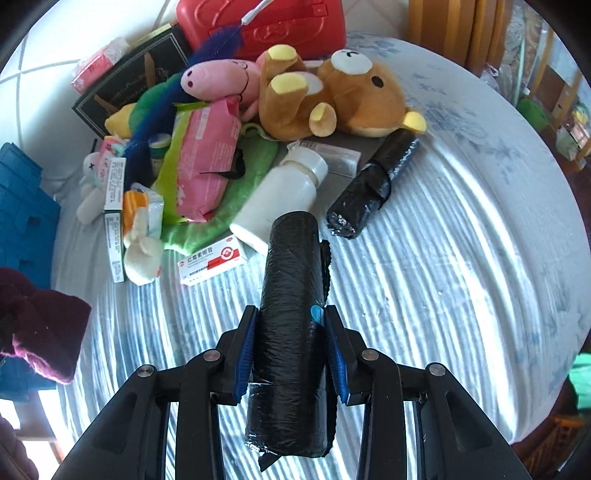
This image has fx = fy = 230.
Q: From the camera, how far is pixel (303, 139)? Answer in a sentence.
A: Seen from the camera, pixel (303, 139) lies at a depth of 24.7 centimeters.
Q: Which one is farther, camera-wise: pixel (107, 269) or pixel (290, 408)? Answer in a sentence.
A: Of pixel (107, 269) and pixel (290, 408), the one farther from the camera is pixel (107, 269).
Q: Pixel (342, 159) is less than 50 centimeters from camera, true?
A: yep
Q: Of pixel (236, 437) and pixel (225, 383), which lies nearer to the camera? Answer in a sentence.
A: Of pixel (225, 383) and pixel (236, 437), the one nearer the lens is pixel (225, 383).
